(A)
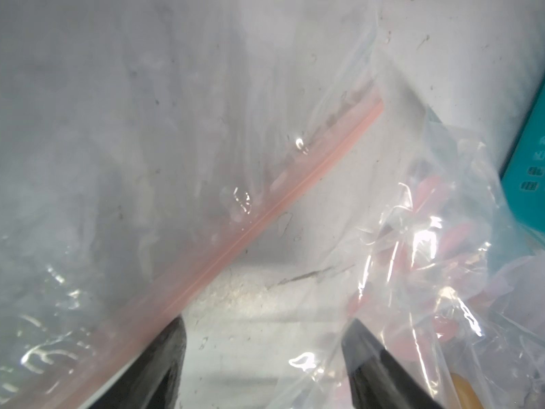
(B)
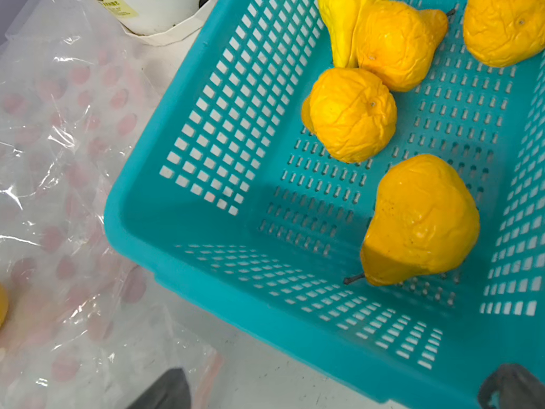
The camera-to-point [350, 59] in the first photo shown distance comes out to 3.9 inches.
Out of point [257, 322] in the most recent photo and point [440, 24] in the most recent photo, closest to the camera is point [257, 322] in the most recent photo.
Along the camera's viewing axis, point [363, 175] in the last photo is 11.6 inches out.
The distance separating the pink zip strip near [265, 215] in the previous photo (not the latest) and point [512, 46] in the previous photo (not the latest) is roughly 7.5 inches.
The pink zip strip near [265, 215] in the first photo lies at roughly 3.9 inches from the camera.
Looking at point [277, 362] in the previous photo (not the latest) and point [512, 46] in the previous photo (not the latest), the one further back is point [512, 46] in the previous photo (not the latest).
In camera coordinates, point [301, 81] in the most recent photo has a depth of 13.6 inches.
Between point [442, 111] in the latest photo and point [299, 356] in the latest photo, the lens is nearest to point [299, 356] in the latest photo.
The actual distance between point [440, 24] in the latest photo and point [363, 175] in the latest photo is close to 5.5 inches.
